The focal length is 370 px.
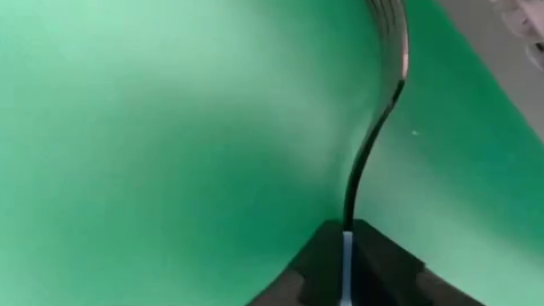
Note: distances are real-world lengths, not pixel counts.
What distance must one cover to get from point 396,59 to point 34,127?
9.3 cm

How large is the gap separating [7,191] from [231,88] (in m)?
0.06

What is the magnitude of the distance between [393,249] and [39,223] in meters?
0.09

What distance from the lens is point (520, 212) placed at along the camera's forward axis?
109 mm

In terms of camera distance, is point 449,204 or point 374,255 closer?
point 374,255

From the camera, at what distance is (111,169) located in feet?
0.32

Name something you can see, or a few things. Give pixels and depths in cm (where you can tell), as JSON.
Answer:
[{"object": "fork", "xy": [373, 133], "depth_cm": 10.1}, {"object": "light-blue handle", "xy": [345, 260]}]

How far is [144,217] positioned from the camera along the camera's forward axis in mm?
98

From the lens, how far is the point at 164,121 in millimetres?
97

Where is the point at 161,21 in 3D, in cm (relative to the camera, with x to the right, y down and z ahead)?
(-2.7, -3.3, 9.6)

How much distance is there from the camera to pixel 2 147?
9.4 cm

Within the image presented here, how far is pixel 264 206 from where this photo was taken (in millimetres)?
101

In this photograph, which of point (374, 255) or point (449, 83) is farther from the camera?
point (449, 83)

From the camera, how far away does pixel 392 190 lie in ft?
0.34

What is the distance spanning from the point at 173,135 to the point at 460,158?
82 mm

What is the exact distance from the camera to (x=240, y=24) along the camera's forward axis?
0.10 meters

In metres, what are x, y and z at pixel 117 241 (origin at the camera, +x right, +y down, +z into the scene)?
(-0.039, 0.023, 0.098)
